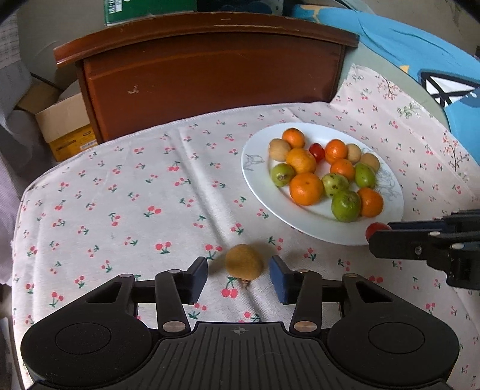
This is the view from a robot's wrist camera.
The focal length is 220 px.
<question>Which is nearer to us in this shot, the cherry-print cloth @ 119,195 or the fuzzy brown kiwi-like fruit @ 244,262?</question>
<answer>fuzzy brown kiwi-like fruit</answer>
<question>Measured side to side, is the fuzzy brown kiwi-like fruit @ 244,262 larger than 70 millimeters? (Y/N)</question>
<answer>N.</answer>
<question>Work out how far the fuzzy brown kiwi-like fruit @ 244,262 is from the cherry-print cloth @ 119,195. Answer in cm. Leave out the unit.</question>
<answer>15.7</answer>
